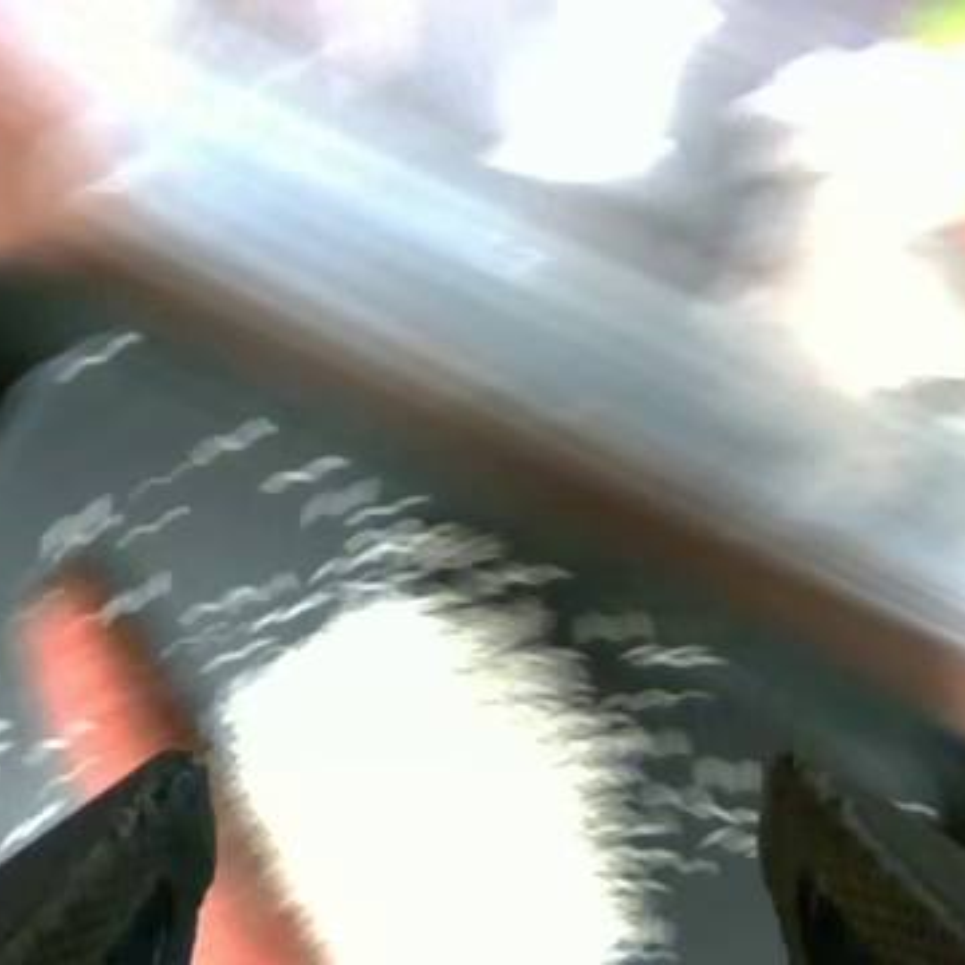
the black tray at 33,414 left/right from fingers - Left: 0.115 m.
fingertips to the black tray at 33,414 along approach axis - 0.140 m.
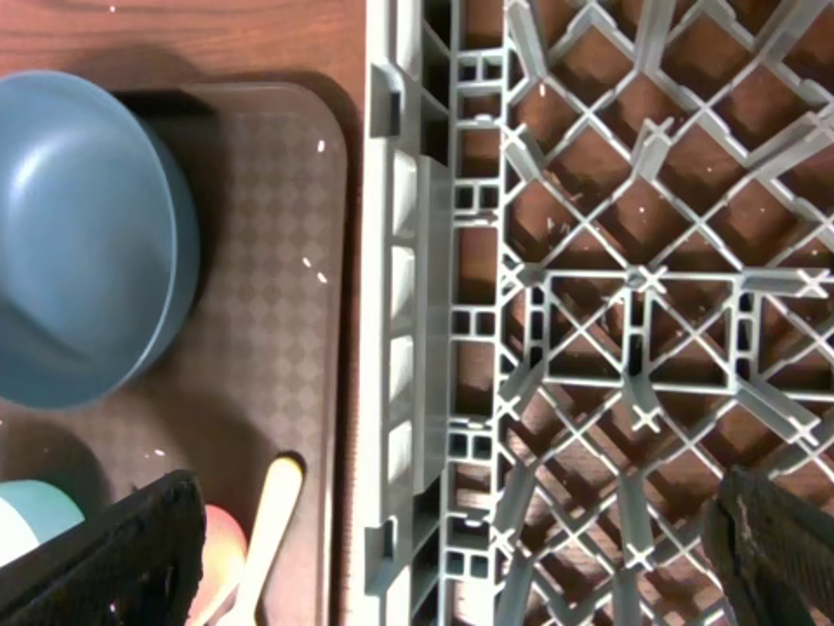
the bowl at 58,228 left/right from fingers - Left: 0.269 m.
fingertips to the bowl at 58,228 along approach axis - 0.298 m.
